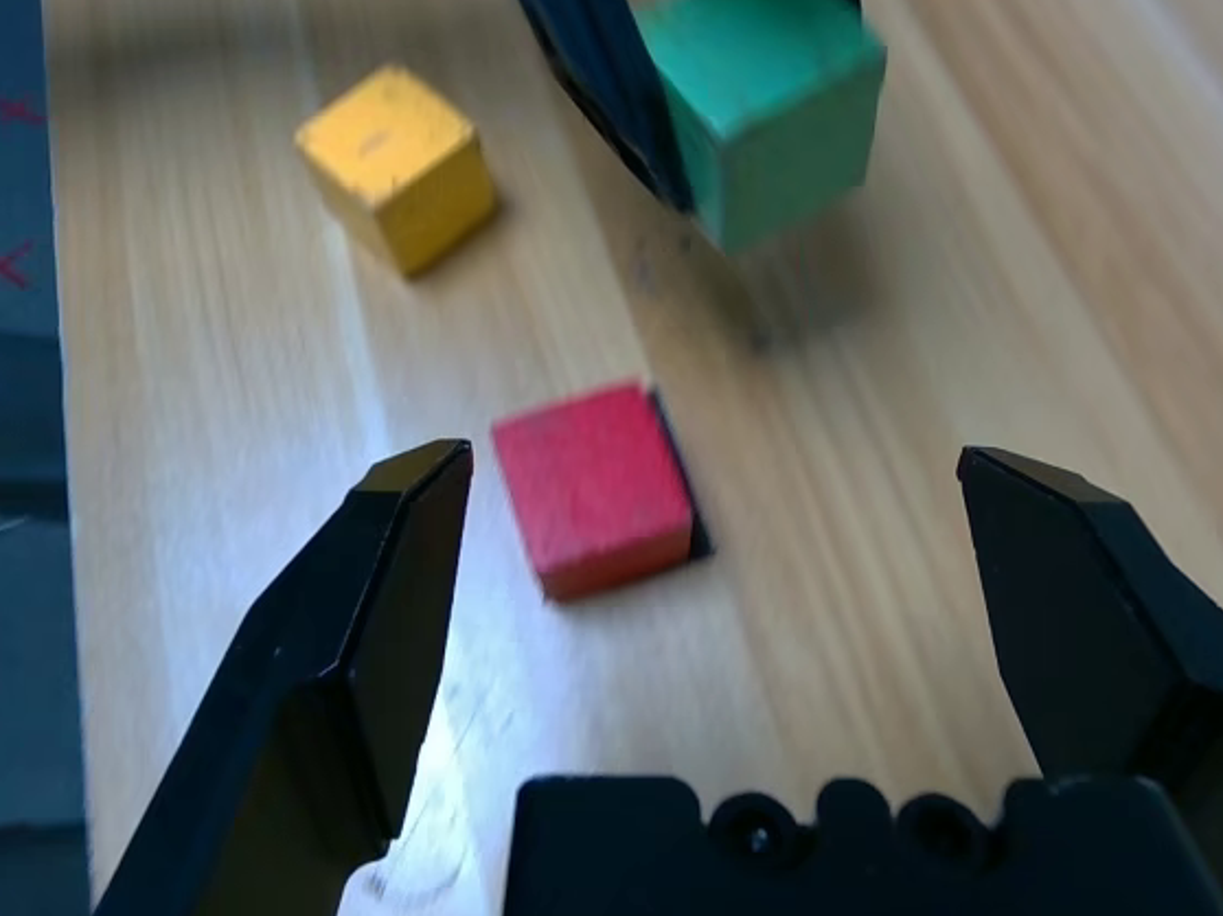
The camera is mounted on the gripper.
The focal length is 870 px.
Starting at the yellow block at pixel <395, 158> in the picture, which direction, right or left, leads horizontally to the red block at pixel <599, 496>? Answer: right
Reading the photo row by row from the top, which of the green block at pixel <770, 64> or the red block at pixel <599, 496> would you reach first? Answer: the green block
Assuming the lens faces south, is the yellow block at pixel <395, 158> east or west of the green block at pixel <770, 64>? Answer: east
